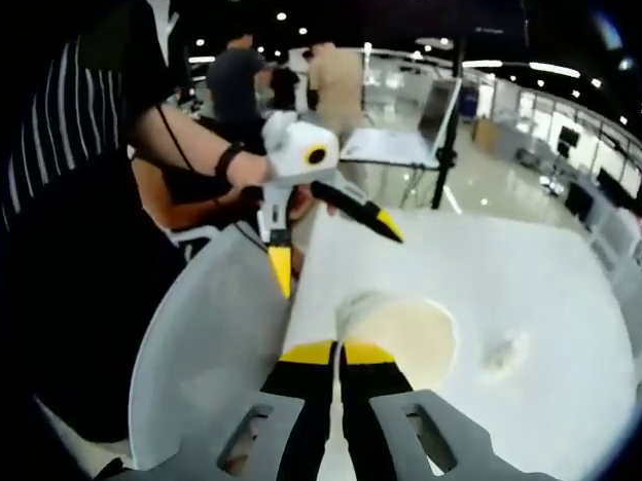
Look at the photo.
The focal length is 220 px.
(1) For the spot at <377, 357> and the spot at <202, 318>, whose distance to the camera is larger?
Solution: I'd go with the spot at <202, 318>.
(2) Let me know the depth of the spot at <472, 356>.
Solution: Around 27.1 cm.
(3) I'd like to know which is nearer the camera: the spot at <361, 261> or the spot at <187, 149>.
Solution: It looks like the spot at <187, 149> is nearer.
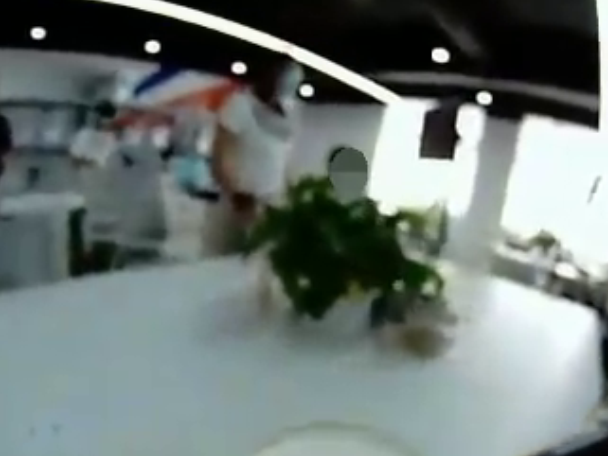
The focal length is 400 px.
(4) For the potted green plant seen at <341, 248> and the spot at <281, 17>, whose distance to the camera is larger?
Solution: I'd go with the spot at <281, 17>.
(5) Let me know the depth of the table seen at <16, 407>.
Solution: Around 41.1 cm.
(6) I'd like to know which is nearer the camera: the spot at <417, 12> or the spot at <489, 161>.
Solution: It looks like the spot at <417, 12> is nearer.
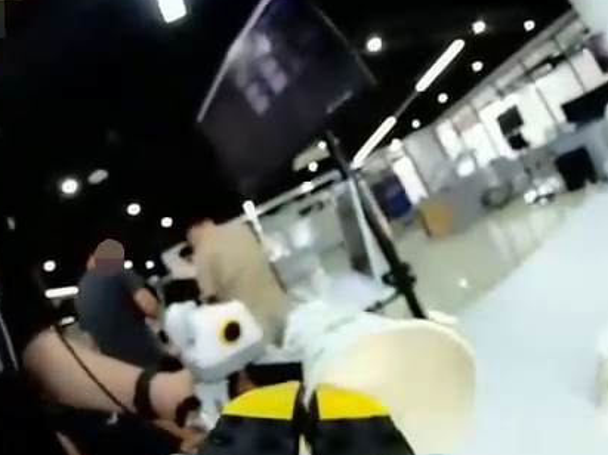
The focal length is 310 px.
(7) For the spot at <494, 256> and the spot at <292, 356>, whose distance to the camera is larger?
Solution: I'd go with the spot at <494, 256>.
(8) Let me know the depth of the spot at <426, 214>.
Solution: Around 534.9 cm.
(9) I'd like to know which is nearer the camera: the spot at <558, 200> or the spot at <401, 83>.
Solution: It looks like the spot at <558, 200> is nearer.
